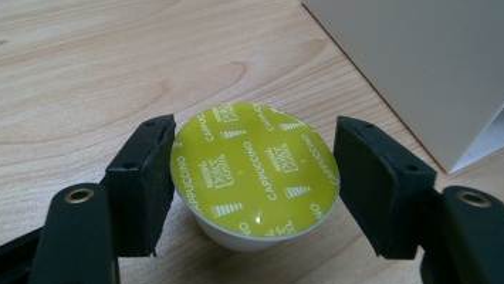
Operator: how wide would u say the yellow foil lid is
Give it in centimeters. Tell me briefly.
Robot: Somewhere near 4.7 centimeters.
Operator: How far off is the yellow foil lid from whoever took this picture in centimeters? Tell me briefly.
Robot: Somewhere near 8.7 centimeters.
